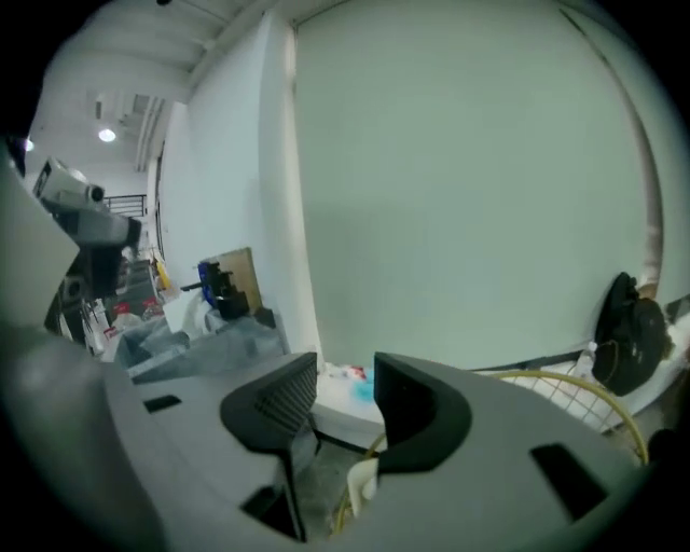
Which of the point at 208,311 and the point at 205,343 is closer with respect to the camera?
the point at 205,343

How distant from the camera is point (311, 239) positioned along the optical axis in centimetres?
58.9

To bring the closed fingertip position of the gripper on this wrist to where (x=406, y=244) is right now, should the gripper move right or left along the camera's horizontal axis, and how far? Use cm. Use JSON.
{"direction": "right", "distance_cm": 18.9}

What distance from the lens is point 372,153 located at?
0.438m

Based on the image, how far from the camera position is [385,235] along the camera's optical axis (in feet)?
1.571

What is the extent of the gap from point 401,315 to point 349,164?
0.525 meters

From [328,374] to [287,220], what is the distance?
67.4cm

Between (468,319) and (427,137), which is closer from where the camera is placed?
(427,137)

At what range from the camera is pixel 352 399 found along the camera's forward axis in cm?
53.5

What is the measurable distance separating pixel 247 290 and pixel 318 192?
437mm

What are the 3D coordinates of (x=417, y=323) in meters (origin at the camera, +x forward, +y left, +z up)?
(0.494, -0.236, -0.167)

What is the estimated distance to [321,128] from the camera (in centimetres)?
47.7

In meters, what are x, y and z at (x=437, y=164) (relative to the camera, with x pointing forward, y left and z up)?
(0.377, -0.261, 0.311)

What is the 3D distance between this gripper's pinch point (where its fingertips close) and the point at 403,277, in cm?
42.3

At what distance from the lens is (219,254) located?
0.627 metres

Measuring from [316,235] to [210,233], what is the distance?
593 millimetres

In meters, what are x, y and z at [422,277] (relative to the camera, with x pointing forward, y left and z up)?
(0.463, -0.230, -0.014)

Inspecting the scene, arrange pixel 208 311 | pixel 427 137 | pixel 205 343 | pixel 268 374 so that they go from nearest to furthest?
pixel 268 374 → pixel 205 343 → pixel 427 137 → pixel 208 311

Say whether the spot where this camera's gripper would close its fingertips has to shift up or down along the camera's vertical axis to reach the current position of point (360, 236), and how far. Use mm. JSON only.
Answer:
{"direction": "up", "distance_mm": 170}

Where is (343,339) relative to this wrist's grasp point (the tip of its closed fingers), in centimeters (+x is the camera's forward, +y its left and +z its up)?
(51.6, 0.3, -21.2)

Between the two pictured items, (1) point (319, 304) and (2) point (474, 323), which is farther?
(1) point (319, 304)

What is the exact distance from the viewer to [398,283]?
49.3cm

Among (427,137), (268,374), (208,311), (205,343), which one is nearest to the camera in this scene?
(268,374)

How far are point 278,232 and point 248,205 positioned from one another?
14.3cm

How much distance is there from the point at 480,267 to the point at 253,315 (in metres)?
0.677

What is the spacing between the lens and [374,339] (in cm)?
56.4

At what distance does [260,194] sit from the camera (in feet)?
1.431
